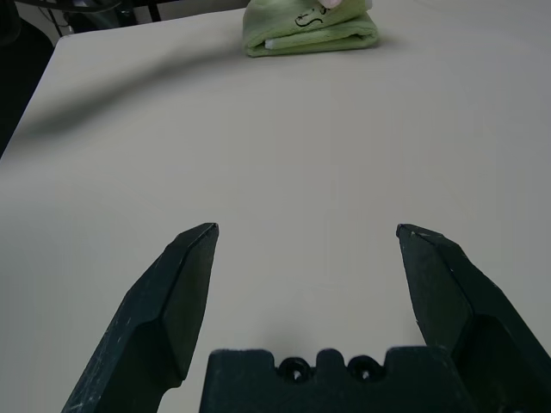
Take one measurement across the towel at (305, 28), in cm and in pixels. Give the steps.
Real size ≈ 17.4 cm
Edges: (243, 28), (375, 28)
Size in the image = 375 − 243 = 132 px
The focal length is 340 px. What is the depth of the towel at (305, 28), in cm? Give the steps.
Depth = focal length × real size / size in the image = 340 × 17.4 / 132 = 44.8 cm
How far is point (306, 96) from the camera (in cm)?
35.5
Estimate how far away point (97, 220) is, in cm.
23.7
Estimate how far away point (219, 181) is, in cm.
26.1
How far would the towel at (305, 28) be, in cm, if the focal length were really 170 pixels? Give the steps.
Depth = focal length × real size / size in the image = 170 × 17.4 / 132 = 22.4 cm
